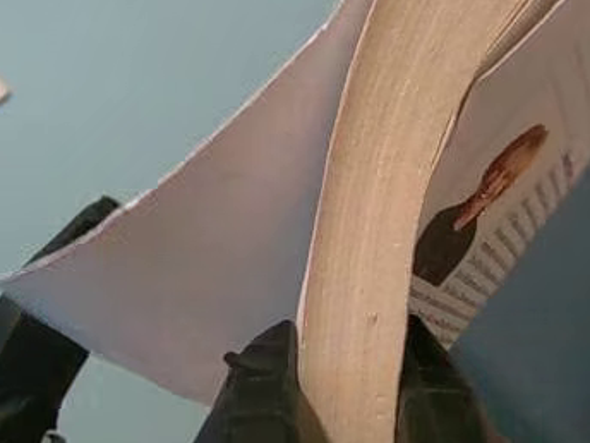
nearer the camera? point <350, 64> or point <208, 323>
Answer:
point <350, 64>
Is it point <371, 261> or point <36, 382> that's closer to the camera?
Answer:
point <371, 261>
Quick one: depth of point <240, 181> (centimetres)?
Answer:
10
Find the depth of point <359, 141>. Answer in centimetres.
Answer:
9
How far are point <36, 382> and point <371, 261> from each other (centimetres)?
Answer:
17
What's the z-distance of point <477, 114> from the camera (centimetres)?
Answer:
11
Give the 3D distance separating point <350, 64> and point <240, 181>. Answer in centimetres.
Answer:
2
